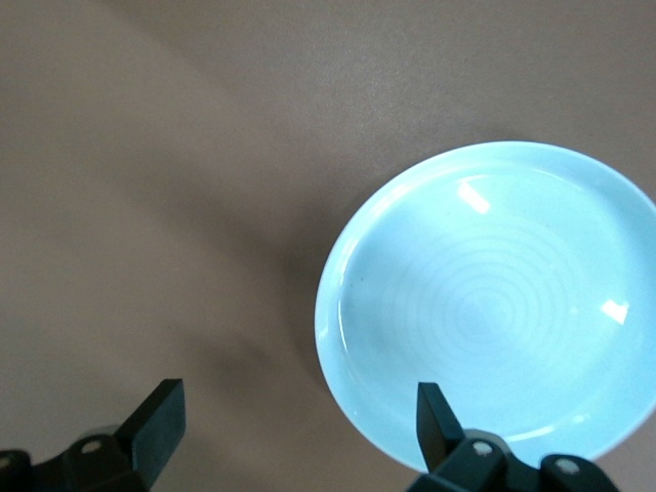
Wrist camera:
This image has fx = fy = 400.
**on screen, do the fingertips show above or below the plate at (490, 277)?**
In the picture, the fingertips are below the plate at (490, 277).

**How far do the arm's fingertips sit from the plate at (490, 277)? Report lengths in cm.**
11.5 centimetres, roughly.

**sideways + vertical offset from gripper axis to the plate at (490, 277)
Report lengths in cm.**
Move 9.6 centimetres to the right and 3.8 centimetres up.

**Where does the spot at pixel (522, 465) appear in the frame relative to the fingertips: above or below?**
In the frame, the spot at pixel (522, 465) is below the fingertips.

